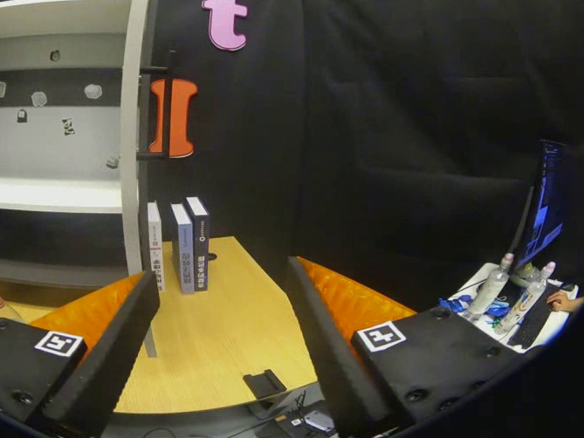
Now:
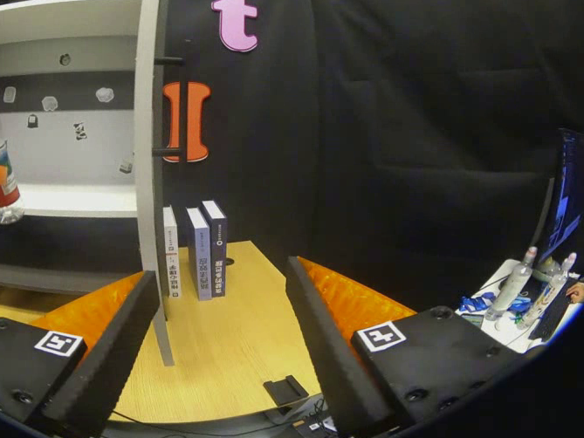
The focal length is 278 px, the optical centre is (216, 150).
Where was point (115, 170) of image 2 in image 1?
[102, 165]
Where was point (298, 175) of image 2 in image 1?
[282, 173]
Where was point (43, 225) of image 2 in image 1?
[31, 220]
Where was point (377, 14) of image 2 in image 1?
[367, 17]
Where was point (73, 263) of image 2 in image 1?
[60, 256]
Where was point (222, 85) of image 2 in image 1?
[209, 83]
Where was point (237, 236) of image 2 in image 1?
[220, 233]
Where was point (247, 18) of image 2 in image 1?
[237, 17]
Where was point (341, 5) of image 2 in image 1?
[332, 7]
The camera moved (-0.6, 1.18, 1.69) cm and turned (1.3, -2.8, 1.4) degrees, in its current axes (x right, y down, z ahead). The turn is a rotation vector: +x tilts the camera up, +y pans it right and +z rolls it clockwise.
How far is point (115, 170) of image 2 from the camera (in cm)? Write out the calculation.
In image 1: (102, 165)
Lens distortion: too large to triangulate
Estimated depth ≈ 69.9 cm
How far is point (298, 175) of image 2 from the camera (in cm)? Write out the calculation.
In image 1: (282, 173)
Lens distortion: small
Without the rotation = (282, 173) rotated by (-1.3, 2.8, -1.4) degrees = (297, 178)
Parallax in y = 178 − 175 = 3 px, too small to triangulate
Estimated depth ≈ 110.7 cm
